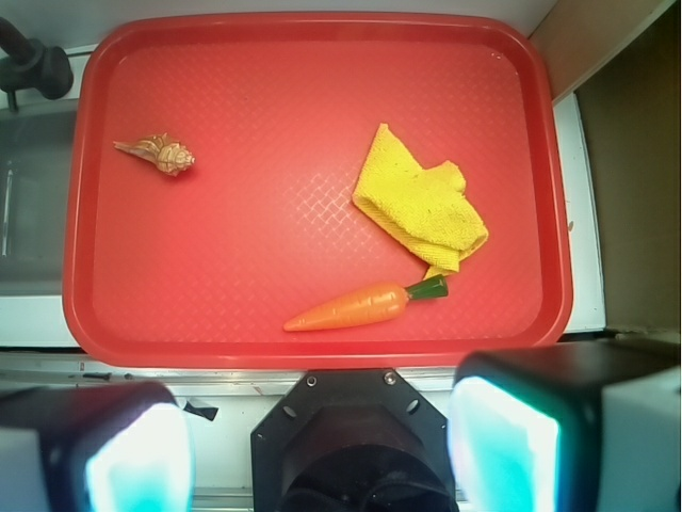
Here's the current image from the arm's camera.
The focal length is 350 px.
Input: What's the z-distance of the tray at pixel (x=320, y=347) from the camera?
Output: 278 millimetres from the camera.
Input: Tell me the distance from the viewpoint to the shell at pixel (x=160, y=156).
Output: 267 millimetres from the camera.
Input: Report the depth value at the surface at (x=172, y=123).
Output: The depth is 298 millimetres.
